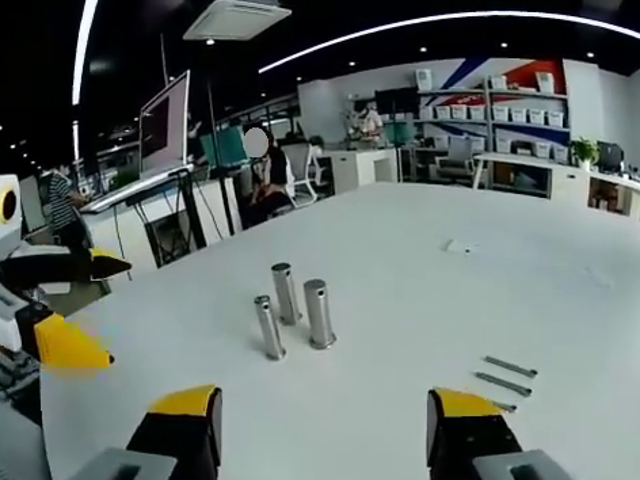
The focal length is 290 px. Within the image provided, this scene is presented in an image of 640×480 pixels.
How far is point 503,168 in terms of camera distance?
365.8 cm

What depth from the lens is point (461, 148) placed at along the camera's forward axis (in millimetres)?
4191

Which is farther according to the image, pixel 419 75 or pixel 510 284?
pixel 419 75

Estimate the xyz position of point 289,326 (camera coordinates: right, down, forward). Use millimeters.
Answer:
(-32, 91, 294)

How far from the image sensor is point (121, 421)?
16.6cm

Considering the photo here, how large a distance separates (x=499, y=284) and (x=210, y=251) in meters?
0.515

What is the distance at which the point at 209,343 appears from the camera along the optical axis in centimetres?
27.3

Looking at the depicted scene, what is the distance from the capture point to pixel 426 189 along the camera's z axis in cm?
93.0

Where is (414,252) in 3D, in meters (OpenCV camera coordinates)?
(0.149, 0.019, 0.437)

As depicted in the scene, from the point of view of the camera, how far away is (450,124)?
4.327m

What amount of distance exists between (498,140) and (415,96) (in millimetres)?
1709

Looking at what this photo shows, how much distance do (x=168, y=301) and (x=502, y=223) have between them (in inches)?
25.88

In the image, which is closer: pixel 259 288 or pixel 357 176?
pixel 259 288

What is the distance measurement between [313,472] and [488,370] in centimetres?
16.2

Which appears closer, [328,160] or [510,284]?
[510,284]

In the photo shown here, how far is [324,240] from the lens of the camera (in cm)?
53.5

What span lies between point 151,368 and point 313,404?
0.175 metres

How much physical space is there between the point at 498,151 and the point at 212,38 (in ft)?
14.703

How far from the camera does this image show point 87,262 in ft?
0.655

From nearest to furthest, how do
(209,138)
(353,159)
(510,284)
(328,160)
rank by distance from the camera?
(510,284) → (209,138) → (353,159) → (328,160)

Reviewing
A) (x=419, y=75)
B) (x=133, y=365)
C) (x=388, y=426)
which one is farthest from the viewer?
(x=419, y=75)

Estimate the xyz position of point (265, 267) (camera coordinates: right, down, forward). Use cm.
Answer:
(-8.7, 4.4, 44.8)

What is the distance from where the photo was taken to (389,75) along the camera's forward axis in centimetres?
475.3
